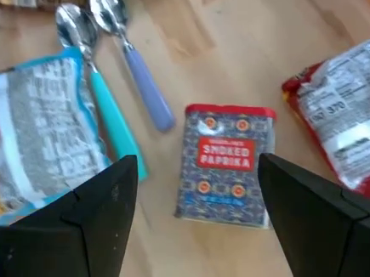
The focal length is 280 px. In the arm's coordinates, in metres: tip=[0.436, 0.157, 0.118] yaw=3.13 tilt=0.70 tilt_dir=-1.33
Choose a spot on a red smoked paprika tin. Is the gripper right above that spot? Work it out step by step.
Red smoked paprika tin: pixel (226, 162)
Where the gripper would land: (219, 186)
Gap right in the picture ≈ 0.006 m
Gap up in the picture ≈ 0.016 m
Picture right, in the arm's axes = (cos(yaw), sin(yaw)) = (cos(3.13), sin(3.13)) = (-1.000, 0.012)
Picture up, in the arm's axes = (-sin(yaw), cos(yaw)) = (-0.012, -1.000)
Move = gap right × picture right + gap up × picture up = 0.006 × (-1.000, 0.012) + 0.016 × (-0.012, -1.000) = (-0.006, -0.016) m
Goal = tip + move = (0.436, 0.157) + (-0.006, -0.016) = (0.430, 0.141) m
Length of the move = √((-0.006)² + (-0.016)²) = 0.017 m
Lined up (within 0.02 m)? 0.017 < 0.02, so yes
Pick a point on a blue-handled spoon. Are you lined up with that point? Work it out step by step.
Blue-handled spoon: pixel (133, 65)
Where the gripper would land: (219, 186)
Gap right in the picture ≈ -0.078 m
Gap up in the picture ≈ 0.116 m
Picture right, in the arm's axes = (cos(yaw), sin(yaw)) = (cos(3.13), sin(3.13)) = (-1.000, 0.012)
Picture up, in the arm's axes = (-sin(yaw), cos(yaw)) = (-0.012, -1.000)
Move = gap right × picture right + gap up × picture up = -0.078 × (-1.000, 0.012) + 0.116 × (-0.012, -1.000) = (0.077, -0.117) m
Goal = tip + move = (0.436, 0.157) + (0.077, -0.117) = (0.513, 0.040) m
Length of the move = √(0.077² + (-0.117)²) = 0.140 m
Lined up (within 0.02 m)? 0.140 ≥ 0.02, so no
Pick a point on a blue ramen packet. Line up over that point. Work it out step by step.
Blue ramen packet: pixel (36, 144)
Where the gripper would land: (219, 186)
Gap right in the picture ≈ -0.127 m
Gap up in the picture ≈ 0.030 m
Picture right, in the arm's axes = (cos(yaw), sin(yaw)) = (cos(3.13), sin(3.13)) = (-1.000, 0.012)
Picture up, in the arm's axes = (-sin(yaw), cos(yaw)) = (-0.012, -1.000)
Move = gap right × picture right + gap up × picture up = -0.127 × (-1.000, 0.012) + 0.030 × (-0.012, -1.000) = (0.127, -0.032) m
Goal = tip + move = (0.436, 0.157) + (0.127, -0.032) = (0.563, 0.125) m
Length of the move = √(0.127² + (-0.032)²) = 0.131 m
Lined up to begin with (within 0.02 m)? 0.131 ≥ 0.02, so no
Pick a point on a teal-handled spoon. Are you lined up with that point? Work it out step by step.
Teal-handled spoon: pixel (99, 99)
Where the gripper would land: (219, 186)
Gap right in the picture ≈ -0.106 m
Gap up in the picture ≈ 0.082 m
Picture right, in the arm's axes = (cos(yaw), sin(yaw)) = (cos(3.13), sin(3.13)) = (-1.000, 0.012)
Picture up, in the arm's axes = (-sin(yaw), cos(yaw)) = (-0.012, -1.000)
Move = gap right × picture right + gap up × picture up = -0.106 × (-1.000, 0.012) + 0.082 × (-0.012, -1.000) = (0.105, -0.083) m
Goal = tip + move = (0.436, 0.157) + (0.105, -0.083) = (0.541, 0.074) m
Length of the move = √(0.105² + (-0.083)²) = 0.134 m
Lined up (within 0.02 m)? 0.134 ≥ 0.02, so no
